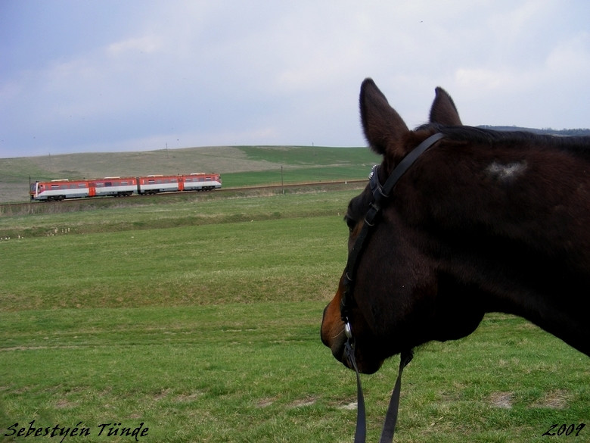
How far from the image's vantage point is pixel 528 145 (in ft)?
7.49

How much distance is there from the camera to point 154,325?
16266 mm

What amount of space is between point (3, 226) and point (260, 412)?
142ft

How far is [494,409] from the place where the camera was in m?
6.23

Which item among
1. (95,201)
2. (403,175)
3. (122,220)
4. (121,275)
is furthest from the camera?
(95,201)

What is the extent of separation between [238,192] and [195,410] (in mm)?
64603

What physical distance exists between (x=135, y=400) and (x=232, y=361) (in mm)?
2770

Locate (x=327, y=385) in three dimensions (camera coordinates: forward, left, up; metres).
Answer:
(7.91, -0.45, -2.26)

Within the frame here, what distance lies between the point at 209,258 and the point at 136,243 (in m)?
8.73

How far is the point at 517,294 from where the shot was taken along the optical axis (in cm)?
222

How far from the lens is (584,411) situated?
234 inches

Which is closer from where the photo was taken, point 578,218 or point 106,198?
point 578,218

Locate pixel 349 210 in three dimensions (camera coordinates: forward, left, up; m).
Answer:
(2.72, -0.26, 0.05)

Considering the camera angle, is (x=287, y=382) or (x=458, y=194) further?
(x=287, y=382)

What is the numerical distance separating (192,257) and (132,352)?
16.8 metres

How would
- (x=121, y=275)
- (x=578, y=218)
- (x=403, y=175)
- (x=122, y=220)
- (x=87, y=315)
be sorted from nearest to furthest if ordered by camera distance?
(x=578, y=218), (x=403, y=175), (x=87, y=315), (x=121, y=275), (x=122, y=220)

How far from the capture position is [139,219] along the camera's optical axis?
47031 mm

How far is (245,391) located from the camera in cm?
809

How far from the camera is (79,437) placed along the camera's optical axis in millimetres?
6906

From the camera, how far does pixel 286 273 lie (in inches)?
861

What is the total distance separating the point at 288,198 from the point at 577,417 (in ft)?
193

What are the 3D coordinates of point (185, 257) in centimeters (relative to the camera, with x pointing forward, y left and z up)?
(2938, 559, -182)

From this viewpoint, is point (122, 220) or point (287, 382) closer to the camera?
point (287, 382)
